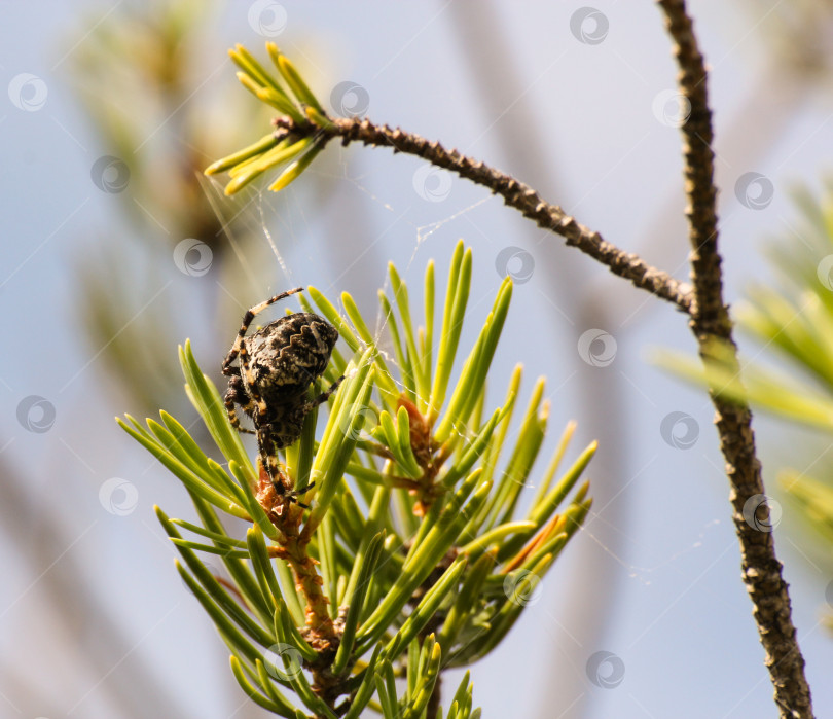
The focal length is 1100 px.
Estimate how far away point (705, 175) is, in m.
0.100
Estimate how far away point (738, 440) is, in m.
0.105
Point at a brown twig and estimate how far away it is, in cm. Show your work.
Pixel: (510, 198)
Endpoints: (282, 117), (689, 290)
Span in pixels = sqrt((689 - 282)**2 + (290 - 117)**2) = 442 px
Real span ~ 4.8 cm
Depth = focal length * real span / span in pixels = 1100 * 4.8 / 442 = 11.9 cm
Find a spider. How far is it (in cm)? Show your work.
Pixel: (279, 380)
Endpoints: (275, 489), (289, 291)
Span in pixels = sqrt((289 - 275)**2 + (489 - 291)**2) = 198 px
Real span ~ 2.3 cm
Depth = focal length * real span / span in pixels = 1100 * 2.3 / 198 = 12.8 cm
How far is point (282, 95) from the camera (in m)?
0.120
